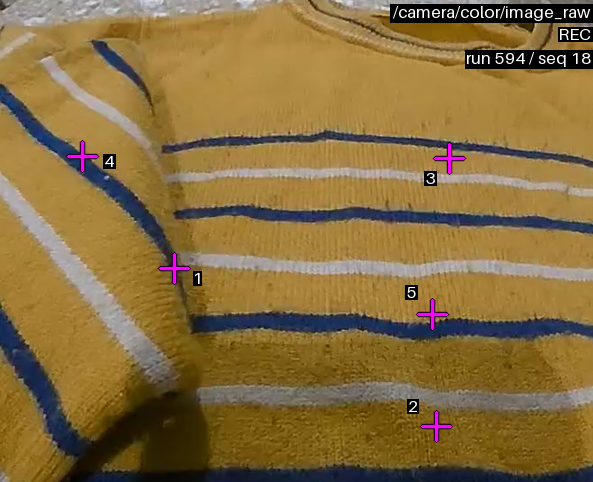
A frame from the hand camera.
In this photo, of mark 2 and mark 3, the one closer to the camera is mark 2.
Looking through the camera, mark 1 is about 13.1 cm away.
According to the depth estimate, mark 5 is 14.3 cm from the camera.
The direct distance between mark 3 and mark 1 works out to 11.4 cm.
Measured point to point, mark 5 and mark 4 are 11.0 cm apart.
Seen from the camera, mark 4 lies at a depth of 15.6 cm.
